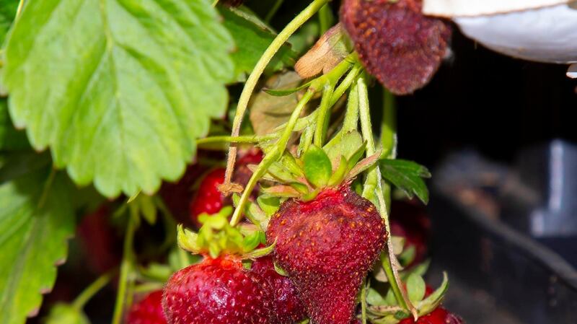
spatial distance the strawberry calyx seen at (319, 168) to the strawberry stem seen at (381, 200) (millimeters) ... 22
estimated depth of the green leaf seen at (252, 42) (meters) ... 0.344
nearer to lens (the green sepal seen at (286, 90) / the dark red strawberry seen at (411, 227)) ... green sepal
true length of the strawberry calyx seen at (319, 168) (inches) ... 1.2
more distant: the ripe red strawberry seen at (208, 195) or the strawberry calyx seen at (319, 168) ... ripe red strawberry
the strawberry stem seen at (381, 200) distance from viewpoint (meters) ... 0.316
